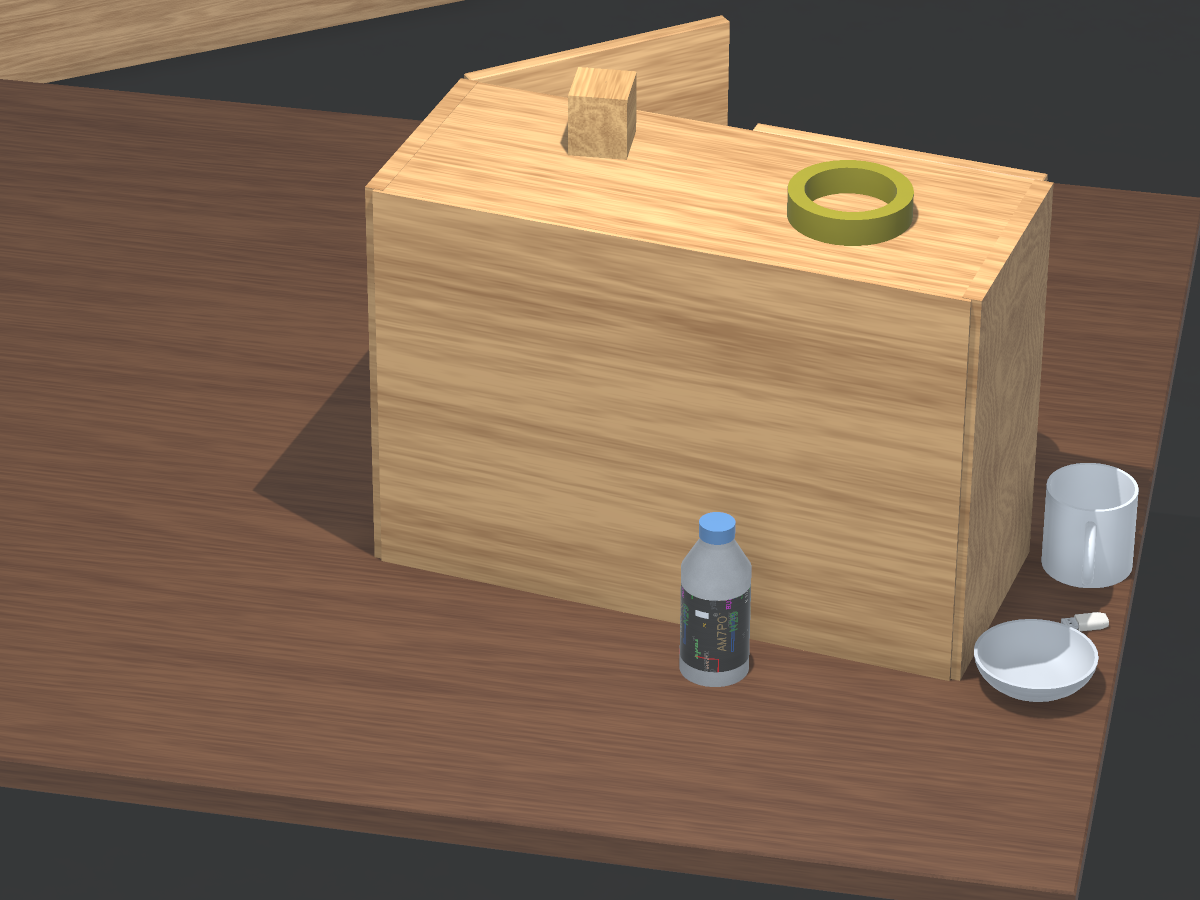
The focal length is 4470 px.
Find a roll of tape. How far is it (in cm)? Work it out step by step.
Location: (850, 223)
Edge pixels: (787, 203), (912, 203)
Apparent size = 912 - 787 = 125 px
Physical size ≈ 10.2 cm
Distance = focal length × physical size / apparent size = 4470 × 10.2 / 125 = 364.8 cm
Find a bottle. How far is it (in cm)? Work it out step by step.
Location: (715, 606)
Edge pixels: (715, 512), (715, 686)
Apparent size = 686 - 512 = 174 px
Physical size ≈ 15.2 cm
Distance = focal length × physical size / apparent size = 4470 × 15.2 / 174 = 390.5 cm
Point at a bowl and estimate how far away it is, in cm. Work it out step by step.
Location: (1035, 659)
Edge pixels: (975, 660), (1097, 660)
Apparent size = 1097 - 975 = 122 px
Physical size ≈ 10.1 cm
Distance = focal length × physical size / apparent size = 4470 × 10.1 / 122 = 370.1 cm
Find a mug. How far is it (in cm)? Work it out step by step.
Location: (1089, 525)
Edge pixels: (1044, 522), (1135, 528)
Apparent size = √((1135 - 1044)² + (528 - 522)²) = 91 px
Physical size ≈ 7.9 cm
Distance = focal length × physical size / apparent size = 4470 × 7.9 / 91 = 388.1 cm
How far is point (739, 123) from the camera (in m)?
6.26
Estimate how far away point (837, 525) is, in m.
3.70
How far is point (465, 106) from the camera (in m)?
3.83
